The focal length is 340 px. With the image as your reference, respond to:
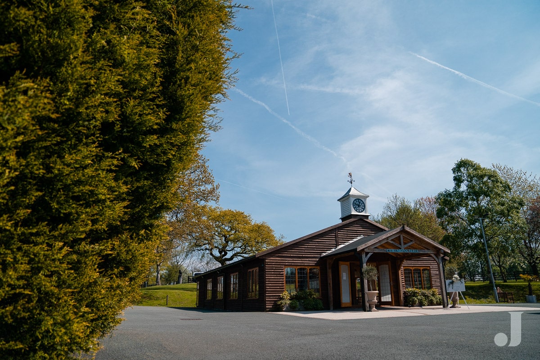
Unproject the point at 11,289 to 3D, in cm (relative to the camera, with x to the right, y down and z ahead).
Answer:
(-260, 110, 343)

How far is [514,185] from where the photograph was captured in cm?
3769

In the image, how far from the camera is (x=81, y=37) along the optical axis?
409 cm

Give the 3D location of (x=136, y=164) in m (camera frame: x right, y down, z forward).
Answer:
(-1.95, -0.23, 4.98)

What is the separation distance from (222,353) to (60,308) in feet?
9.85

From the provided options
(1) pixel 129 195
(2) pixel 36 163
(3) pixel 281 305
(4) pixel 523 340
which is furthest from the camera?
(3) pixel 281 305

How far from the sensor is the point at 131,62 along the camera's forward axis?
4.70m

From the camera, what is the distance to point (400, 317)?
1230cm

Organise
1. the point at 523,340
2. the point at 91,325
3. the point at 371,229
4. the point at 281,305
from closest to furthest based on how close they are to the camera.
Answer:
the point at 91,325 < the point at 523,340 < the point at 281,305 < the point at 371,229

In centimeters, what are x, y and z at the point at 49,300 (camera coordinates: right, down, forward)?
(-241, 132, 374)

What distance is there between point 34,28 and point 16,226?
216 centimetres

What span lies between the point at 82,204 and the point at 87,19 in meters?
2.26

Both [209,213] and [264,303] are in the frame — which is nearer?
[264,303]

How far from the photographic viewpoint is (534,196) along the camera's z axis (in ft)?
122

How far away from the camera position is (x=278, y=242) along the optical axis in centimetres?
4250

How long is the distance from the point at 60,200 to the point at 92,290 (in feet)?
4.04

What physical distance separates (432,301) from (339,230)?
248 inches

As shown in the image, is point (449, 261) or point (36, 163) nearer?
point (36, 163)

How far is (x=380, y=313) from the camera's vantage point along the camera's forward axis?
14289 millimetres

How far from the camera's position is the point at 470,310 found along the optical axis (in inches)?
588

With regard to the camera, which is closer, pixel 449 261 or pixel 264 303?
pixel 264 303

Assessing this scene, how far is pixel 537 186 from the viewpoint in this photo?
37.3 meters

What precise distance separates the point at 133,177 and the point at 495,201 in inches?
1431
